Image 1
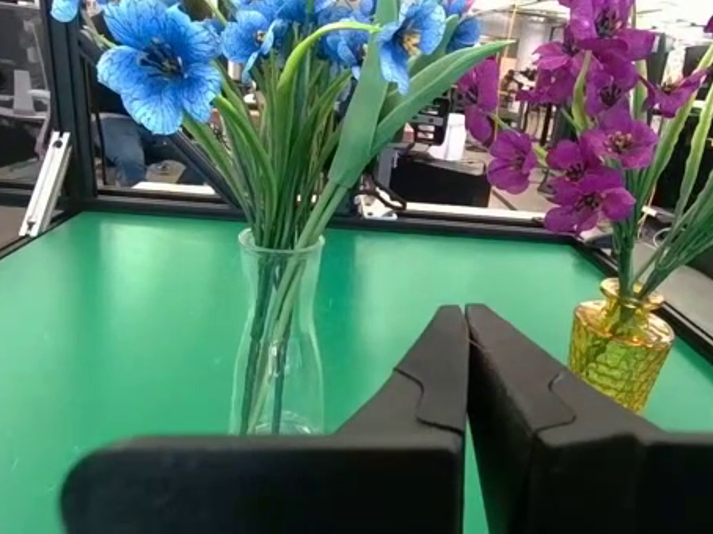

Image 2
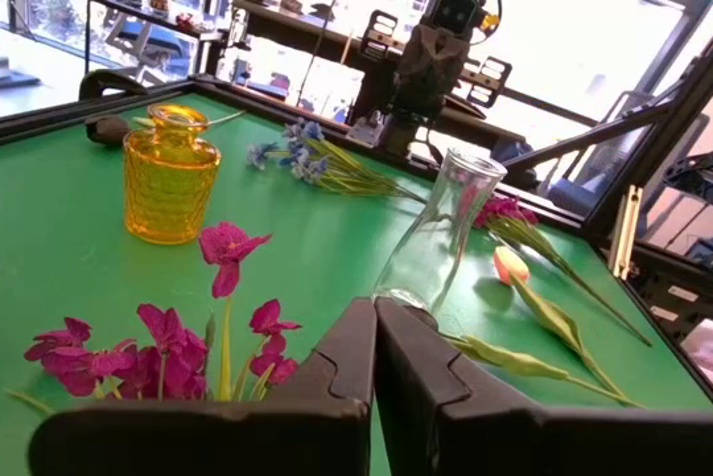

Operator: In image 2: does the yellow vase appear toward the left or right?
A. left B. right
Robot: A
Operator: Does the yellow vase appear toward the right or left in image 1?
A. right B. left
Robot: A
